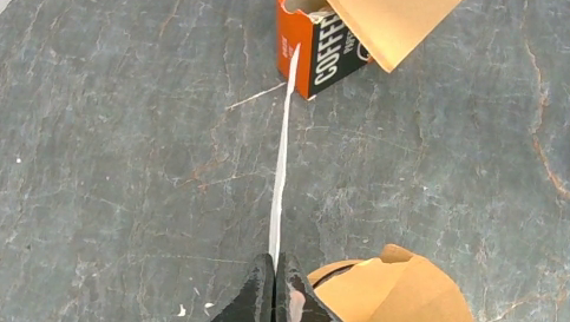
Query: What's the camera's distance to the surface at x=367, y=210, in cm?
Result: 49.3 cm.
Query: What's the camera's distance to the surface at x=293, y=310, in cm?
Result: 9.7 cm.
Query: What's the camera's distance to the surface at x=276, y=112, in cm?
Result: 53.5 cm.
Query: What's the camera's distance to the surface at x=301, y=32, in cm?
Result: 44.0 cm.
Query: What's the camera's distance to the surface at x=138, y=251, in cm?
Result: 48.2 cm.
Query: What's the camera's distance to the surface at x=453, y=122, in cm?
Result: 52.8 cm.
